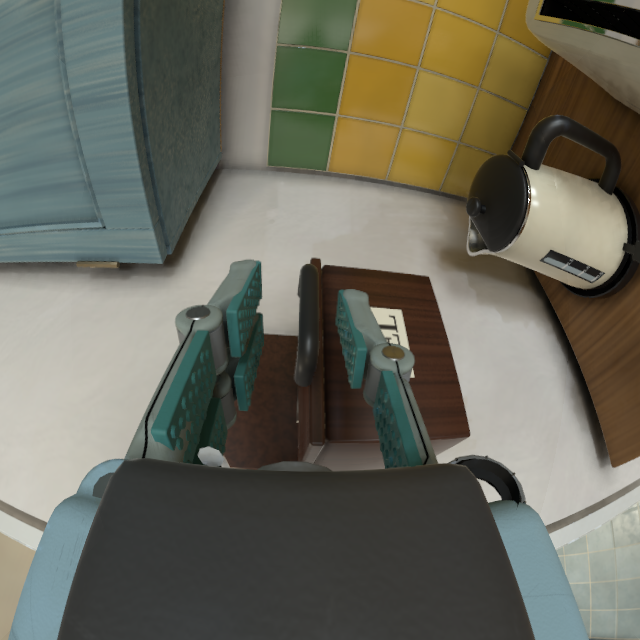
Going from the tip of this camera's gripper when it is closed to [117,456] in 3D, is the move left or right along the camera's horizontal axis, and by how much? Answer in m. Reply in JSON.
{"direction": "left", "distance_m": 0.190}

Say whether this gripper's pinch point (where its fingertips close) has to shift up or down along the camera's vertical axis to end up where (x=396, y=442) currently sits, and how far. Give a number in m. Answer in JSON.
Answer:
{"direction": "down", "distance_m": 0.028}

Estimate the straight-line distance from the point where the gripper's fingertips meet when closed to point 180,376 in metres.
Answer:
0.07

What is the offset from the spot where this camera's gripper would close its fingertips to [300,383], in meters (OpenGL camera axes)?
(-0.003, -0.036, -0.057)

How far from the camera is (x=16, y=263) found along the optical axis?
36.5cm

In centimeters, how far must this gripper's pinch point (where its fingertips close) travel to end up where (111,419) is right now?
26.6

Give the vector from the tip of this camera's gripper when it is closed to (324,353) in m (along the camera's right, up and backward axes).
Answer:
(0.012, -0.021, -0.083)

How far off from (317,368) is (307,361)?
0.100 ft

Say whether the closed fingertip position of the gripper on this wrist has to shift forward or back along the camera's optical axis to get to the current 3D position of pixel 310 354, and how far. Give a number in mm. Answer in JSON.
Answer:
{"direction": "forward", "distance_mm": 39}

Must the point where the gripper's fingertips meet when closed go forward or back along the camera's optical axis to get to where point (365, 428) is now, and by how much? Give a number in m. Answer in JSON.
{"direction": "forward", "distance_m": 0.052}

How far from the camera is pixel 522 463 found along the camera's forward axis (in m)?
0.29

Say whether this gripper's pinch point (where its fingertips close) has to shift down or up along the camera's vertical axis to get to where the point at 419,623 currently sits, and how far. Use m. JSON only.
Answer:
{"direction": "down", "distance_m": 0.015}

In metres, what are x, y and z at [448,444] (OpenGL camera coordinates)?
(0.091, -0.088, -0.200)

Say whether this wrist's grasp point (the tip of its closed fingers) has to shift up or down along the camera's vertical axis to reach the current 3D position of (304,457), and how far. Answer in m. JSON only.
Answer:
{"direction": "down", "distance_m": 0.091}

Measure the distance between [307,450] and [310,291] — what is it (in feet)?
0.32

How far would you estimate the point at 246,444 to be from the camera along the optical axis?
27.1cm

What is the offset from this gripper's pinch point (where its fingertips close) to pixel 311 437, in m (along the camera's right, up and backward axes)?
(0.004, -0.065, -0.041)

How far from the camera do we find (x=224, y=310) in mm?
101

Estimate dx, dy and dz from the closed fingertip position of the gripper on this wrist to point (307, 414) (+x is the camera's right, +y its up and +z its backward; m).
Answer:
(0.001, -0.058, -0.063)

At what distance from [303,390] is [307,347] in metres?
0.08
